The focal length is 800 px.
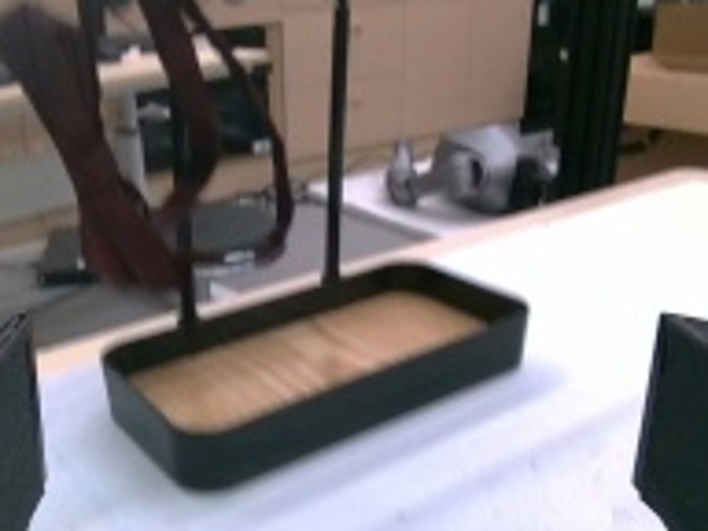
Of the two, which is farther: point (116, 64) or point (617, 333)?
point (116, 64)

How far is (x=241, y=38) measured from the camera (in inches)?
113.49

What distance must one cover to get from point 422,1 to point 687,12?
49.82 inches

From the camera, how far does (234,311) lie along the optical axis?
16.38 inches

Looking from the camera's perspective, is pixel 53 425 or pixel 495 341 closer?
pixel 53 425

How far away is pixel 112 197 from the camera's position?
302 mm

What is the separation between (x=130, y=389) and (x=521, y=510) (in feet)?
0.540

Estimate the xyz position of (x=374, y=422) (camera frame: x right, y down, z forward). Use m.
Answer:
(0.008, 0.070, 0.357)

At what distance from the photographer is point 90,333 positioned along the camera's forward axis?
1.925m

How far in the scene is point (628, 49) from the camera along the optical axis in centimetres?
154.9

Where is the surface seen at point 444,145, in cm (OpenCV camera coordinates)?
(29.1, -39.5, 276.2)

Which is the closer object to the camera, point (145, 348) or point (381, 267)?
point (145, 348)

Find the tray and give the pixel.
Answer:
(322, 377)

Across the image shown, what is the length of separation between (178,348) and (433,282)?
15.2 cm

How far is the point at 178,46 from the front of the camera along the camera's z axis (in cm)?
30.9

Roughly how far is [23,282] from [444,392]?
2122mm

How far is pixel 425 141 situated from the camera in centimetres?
357.9

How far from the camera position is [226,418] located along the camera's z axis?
0.349 m
